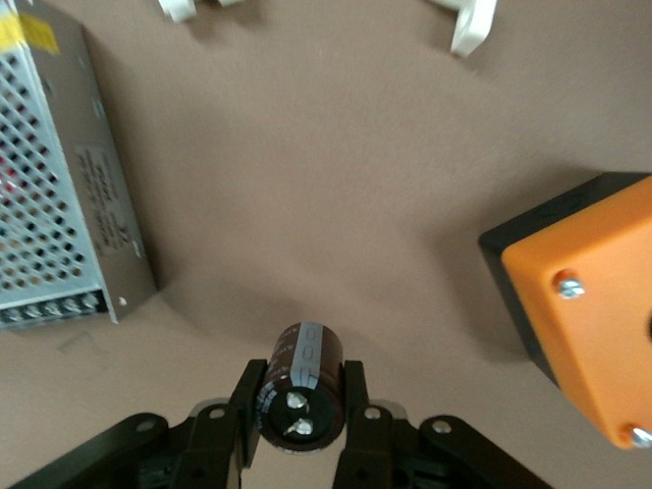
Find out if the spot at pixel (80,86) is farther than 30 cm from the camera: No
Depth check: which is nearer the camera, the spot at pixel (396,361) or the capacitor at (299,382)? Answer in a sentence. The capacitor at (299,382) is closer.
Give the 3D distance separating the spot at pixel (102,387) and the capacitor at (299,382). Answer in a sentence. They're about 13.9 cm apart.
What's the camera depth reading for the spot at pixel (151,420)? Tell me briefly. Maybe 11.1 cm.
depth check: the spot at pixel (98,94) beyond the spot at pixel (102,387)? No
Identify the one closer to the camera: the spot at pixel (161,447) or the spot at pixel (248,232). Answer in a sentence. I'd say the spot at pixel (161,447).
